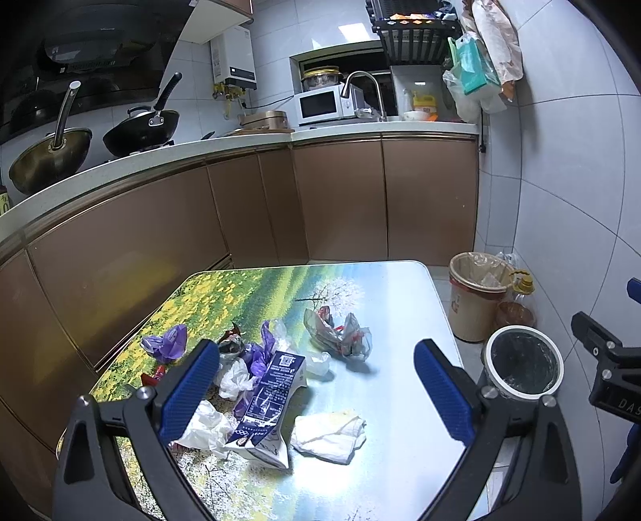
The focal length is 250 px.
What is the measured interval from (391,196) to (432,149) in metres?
0.303

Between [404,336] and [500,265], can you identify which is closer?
[404,336]

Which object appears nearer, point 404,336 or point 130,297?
point 404,336

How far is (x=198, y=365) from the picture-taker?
3.38 inches

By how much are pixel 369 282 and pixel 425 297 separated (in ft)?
0.366

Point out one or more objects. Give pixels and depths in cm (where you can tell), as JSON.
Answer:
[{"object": "black trash bin", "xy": [523, 365]}, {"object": "landscape-print table", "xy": [393, 297], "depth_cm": 41.0}, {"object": "crumpled white tissue", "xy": [331, 435], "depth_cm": 20.4}, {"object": "blue-and-white carton", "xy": [267, 401], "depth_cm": 21.9}]

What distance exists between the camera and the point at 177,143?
1.065 metres

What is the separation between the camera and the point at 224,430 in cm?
20.6

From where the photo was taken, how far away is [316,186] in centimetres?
118.7

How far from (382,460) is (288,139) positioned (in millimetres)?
1230

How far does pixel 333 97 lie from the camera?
1.351 metres

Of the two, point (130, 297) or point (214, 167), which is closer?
point (130, 297)

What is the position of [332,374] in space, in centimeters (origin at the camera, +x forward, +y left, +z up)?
(29.0, -1.9, -13.1)

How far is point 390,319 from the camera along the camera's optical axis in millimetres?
363

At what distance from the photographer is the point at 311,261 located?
1.430m

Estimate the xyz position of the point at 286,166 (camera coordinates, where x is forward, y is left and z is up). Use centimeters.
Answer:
(110.3, 14.8, 49.7)

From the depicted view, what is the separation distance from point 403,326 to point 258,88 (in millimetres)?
1926

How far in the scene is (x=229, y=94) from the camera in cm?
127.9
